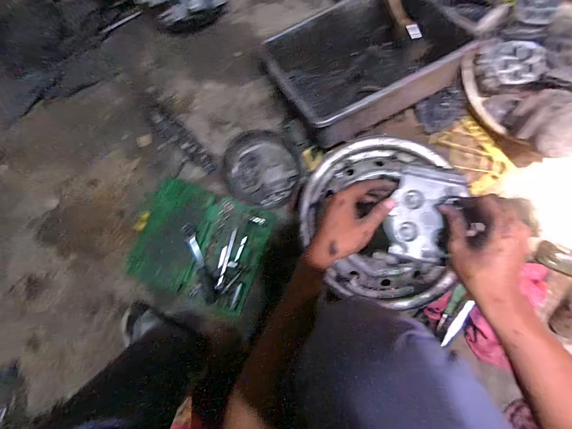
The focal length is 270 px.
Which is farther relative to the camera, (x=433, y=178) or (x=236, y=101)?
(x=236, y=101)

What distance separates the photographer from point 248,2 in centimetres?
72.4

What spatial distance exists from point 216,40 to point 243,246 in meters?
0.57

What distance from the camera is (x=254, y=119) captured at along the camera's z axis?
0.74 metres

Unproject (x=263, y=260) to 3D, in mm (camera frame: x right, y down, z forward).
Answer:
(-58, 118, 683)

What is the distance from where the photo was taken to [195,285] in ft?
2.09

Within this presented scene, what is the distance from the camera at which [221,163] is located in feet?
2.33

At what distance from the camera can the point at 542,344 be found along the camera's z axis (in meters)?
0.28

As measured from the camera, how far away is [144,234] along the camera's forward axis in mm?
664

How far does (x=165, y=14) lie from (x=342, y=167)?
1.948ft

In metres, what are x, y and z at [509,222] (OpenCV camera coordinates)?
(0.241, 0.009, 0.287)

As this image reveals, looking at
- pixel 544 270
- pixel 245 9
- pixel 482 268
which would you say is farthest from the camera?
pixel 245 9

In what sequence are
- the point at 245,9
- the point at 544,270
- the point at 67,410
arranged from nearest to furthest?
the point at 67,410 < the point at 544,270 < the point at 245,9

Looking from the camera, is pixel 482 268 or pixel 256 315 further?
pixel 256 315

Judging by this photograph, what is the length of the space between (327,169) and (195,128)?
15.50 inches

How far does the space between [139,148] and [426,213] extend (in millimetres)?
680

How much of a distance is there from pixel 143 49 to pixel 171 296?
637 mm

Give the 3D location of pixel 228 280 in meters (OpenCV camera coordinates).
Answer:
(-0.140, 0.163, 0.651)

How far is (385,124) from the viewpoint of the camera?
2.347 ft

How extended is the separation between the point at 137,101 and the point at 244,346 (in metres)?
0.67

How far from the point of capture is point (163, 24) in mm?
680

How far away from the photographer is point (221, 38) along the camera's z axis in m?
0.73

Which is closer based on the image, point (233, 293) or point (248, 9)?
point (233, 293)
